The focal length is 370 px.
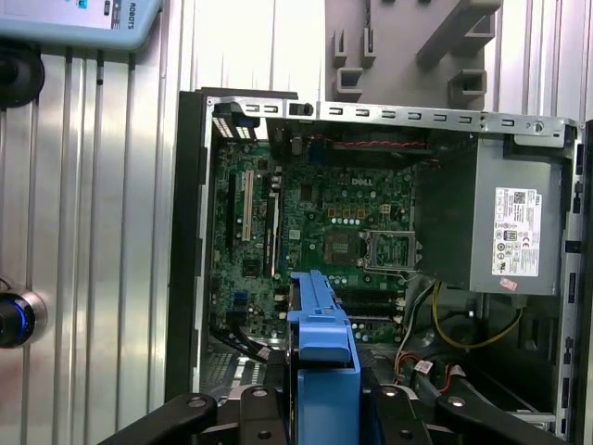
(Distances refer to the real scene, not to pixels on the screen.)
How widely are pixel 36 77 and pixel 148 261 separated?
27.3 cm

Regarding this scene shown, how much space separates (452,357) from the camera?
0.45 meters

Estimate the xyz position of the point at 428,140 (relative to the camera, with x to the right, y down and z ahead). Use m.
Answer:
(0.120, -0.077, 0.328)

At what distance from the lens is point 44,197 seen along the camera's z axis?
46.8 centimetres

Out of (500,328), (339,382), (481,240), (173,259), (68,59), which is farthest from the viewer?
(68,59)

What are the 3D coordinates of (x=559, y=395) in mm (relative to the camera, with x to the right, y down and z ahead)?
(232, 148, 318)

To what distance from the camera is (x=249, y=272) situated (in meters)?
0.46

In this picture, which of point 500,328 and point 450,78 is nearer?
point 500,328

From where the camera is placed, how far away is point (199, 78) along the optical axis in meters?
0.47

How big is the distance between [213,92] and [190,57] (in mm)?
197

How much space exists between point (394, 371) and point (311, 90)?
37.1 cm

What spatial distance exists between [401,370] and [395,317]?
63mm

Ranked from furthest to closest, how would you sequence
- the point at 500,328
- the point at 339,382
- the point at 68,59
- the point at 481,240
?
1. the point at 68,59
2. the point at 500,328
3. the point at 481,240
4. the point at 339,382

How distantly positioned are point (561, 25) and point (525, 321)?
416 mm

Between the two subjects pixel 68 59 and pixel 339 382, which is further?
pixel 68 59

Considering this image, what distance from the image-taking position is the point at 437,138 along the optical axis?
0.34 meters

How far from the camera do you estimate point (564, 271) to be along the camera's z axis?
1.041 ft

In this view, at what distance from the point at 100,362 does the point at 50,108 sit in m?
0.34

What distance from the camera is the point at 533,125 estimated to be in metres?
0.31

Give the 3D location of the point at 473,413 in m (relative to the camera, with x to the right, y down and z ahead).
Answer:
(0.051, 0.053, 0.103)

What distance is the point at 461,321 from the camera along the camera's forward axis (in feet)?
1.56

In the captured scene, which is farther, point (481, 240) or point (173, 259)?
point (481, 240)

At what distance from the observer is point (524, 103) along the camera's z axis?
48.6 cm
